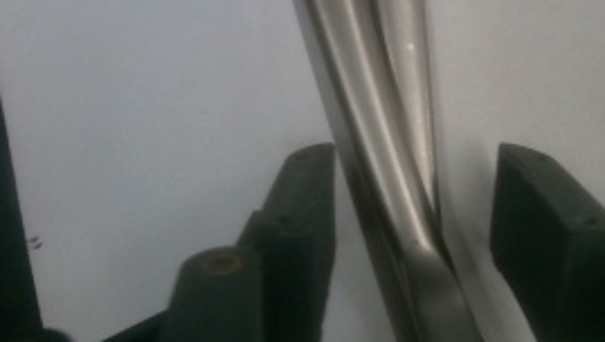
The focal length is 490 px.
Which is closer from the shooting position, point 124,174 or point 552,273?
point 552,273

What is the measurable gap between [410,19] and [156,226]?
0.076m

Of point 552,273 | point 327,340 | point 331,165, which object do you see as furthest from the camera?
point 327,340

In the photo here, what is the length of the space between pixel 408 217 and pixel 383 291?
0.69 inches

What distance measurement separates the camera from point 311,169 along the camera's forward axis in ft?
0.280

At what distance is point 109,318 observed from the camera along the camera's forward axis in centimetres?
11.5

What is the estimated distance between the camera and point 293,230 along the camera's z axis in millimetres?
70

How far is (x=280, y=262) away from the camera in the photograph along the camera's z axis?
0.070 metres

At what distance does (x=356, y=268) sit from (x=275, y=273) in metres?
0.043

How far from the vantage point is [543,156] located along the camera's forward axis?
0.082m

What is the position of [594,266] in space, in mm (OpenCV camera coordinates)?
(41, 13, 64)

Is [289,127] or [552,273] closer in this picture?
[552,273]

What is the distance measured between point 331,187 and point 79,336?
7.0 centimetres

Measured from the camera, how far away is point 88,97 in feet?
0.396

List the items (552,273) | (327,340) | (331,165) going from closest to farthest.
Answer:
(552,273) → (331,165) → (327,340)

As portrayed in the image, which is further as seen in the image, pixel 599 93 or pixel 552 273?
pixel 599 93

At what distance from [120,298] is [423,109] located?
0.263 feet

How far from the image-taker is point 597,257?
63mm

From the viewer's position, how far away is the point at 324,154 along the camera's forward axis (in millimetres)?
102

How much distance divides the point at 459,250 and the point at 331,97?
0.046m

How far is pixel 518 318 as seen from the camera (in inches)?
4.17

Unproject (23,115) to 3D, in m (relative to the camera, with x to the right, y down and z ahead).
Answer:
(-0.064, -0.013, 0.122)

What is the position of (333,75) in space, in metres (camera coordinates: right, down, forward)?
(0.008, -0.022, 0.113)
